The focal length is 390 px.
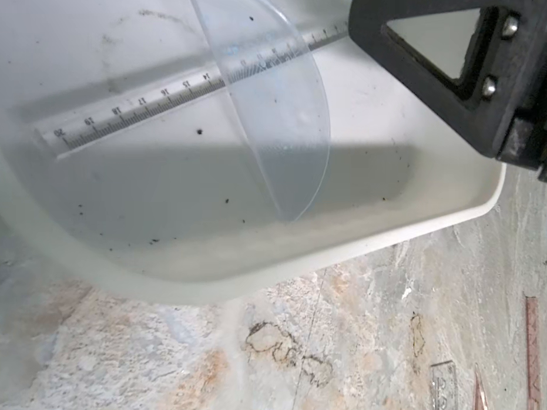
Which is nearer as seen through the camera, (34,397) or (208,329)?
(34,397)

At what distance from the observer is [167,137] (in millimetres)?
182

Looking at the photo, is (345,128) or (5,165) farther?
(345,128)

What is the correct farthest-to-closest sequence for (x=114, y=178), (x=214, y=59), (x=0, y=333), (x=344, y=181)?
(x=344, y=181)
(x=214, y=59)
(x=114, y=178)
(x=0, y=333)

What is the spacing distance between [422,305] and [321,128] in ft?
0.441

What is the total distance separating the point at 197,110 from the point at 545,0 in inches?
5.68

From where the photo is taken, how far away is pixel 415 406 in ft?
0.800

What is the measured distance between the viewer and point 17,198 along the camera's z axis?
3.81 inches

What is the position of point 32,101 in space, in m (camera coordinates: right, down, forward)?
(-0.075, -0.031, 0.161)

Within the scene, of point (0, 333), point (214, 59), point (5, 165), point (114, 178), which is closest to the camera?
point (5, 165)

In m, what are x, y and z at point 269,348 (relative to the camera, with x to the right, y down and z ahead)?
(-0.001, 0.065, 0.195)

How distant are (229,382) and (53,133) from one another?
0.112 m

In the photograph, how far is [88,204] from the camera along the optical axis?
16.5 centimetres

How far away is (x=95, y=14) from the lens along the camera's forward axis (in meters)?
0.174

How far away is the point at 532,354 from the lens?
0.345 m

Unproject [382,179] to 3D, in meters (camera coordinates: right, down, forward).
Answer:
(0.071, -0.015, 0.249)

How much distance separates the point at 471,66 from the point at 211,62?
114 mm

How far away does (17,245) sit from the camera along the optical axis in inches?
6.05

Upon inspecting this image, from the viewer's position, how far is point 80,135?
0.167 m

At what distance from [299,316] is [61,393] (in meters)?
0.098

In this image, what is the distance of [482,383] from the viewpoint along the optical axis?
0.289 m

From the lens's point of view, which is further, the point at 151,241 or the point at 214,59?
the point at 214,59

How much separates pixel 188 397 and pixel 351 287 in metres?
0.100
